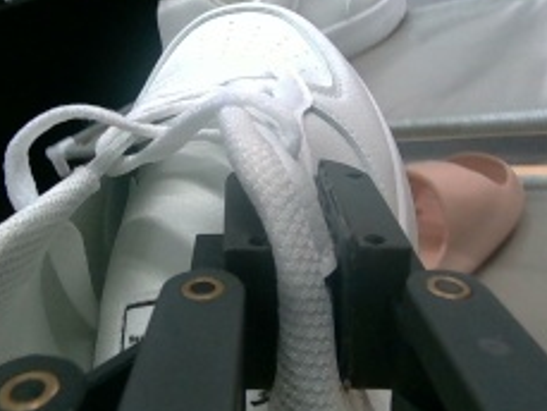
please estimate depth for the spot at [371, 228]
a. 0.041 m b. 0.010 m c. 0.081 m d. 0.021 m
c.
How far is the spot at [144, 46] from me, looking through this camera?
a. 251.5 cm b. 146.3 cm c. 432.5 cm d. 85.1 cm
b.
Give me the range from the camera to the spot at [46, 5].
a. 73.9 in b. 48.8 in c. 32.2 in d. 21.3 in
b.
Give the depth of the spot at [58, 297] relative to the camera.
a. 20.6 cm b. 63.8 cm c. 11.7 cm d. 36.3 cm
c.
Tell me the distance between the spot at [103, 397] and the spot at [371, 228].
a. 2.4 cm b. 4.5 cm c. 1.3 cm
b.
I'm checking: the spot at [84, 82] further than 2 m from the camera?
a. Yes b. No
b.
